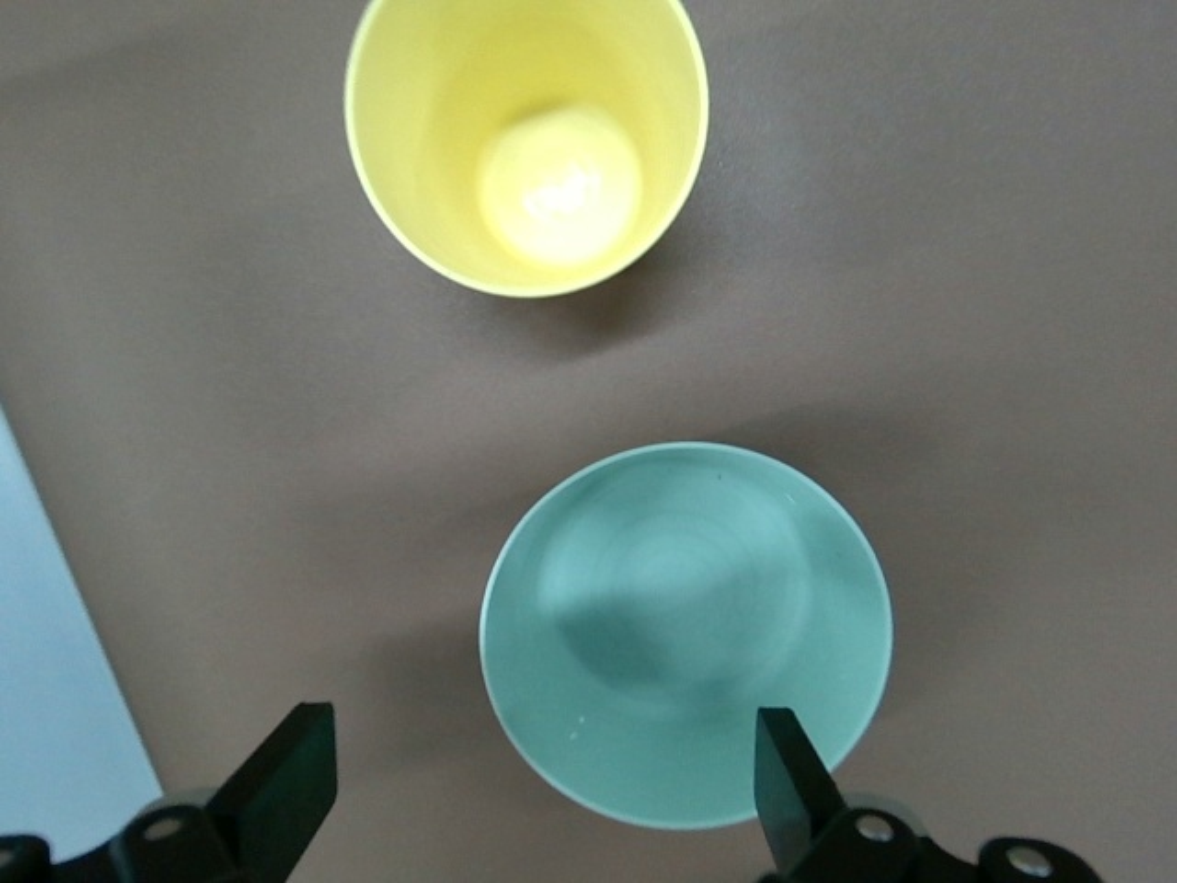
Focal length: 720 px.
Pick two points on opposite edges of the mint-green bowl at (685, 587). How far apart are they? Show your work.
Physical size ≈ 11.6 cm
Opposite edges: (510, 737), (857, 528)
Size in the image = √((857 - 510)² + (737 - 528)²) = 405 px
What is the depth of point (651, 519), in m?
0.238
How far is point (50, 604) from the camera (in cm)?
24.8
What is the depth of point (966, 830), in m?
0.262
